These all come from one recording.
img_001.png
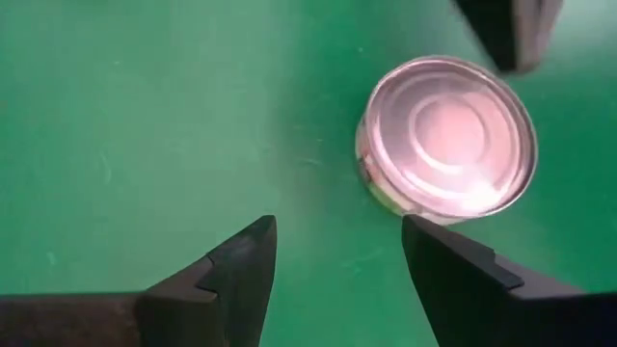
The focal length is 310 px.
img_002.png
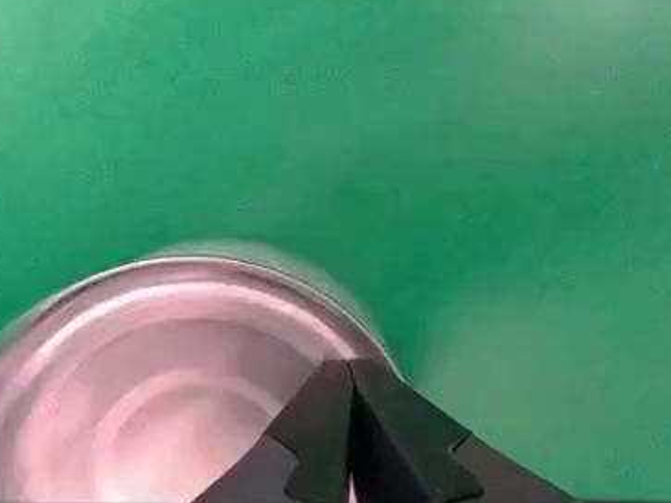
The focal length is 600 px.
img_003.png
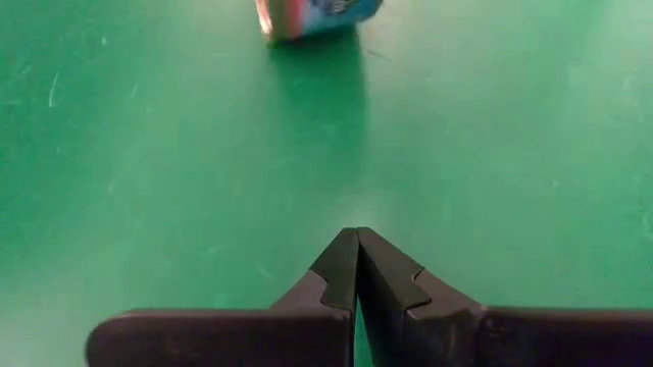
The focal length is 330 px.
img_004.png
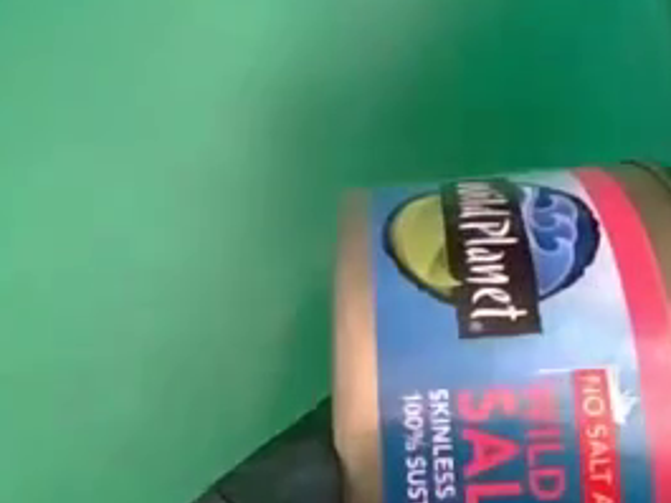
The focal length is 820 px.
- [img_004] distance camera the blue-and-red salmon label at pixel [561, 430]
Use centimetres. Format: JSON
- {"result_cm": 8}
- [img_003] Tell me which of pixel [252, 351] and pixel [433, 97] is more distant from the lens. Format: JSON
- {"result": "pixel [433, 97]"}
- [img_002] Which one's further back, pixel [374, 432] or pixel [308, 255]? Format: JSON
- {"result": "pixel [308, 255]"}
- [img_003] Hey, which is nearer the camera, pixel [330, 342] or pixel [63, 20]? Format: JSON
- {"result": "pixel [330, 342]"}
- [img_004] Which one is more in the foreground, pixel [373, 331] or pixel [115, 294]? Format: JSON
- {"result": "pixel [373, 331]"}
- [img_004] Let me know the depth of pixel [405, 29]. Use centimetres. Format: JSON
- {"result_cm": 18}
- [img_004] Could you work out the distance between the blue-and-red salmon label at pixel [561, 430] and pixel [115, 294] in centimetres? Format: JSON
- {"result_cm": 10}
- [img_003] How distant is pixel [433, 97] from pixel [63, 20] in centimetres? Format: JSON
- {"result_cm": 18}
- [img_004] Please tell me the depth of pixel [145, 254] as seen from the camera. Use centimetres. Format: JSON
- {"result_cm": 16}
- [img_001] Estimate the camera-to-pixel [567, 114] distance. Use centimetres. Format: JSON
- {"result_cm": 21}
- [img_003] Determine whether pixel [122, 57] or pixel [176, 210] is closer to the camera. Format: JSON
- {"result": "pixel [176, 210]"}
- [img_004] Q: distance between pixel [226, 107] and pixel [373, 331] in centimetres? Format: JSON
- {"result_cm": 10}
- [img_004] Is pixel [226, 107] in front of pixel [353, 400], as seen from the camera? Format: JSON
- {"result": false}
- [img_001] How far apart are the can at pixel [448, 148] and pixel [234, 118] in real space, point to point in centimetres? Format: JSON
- {"result_cm": 12}
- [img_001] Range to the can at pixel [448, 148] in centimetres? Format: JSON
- {"result_cm": 15}
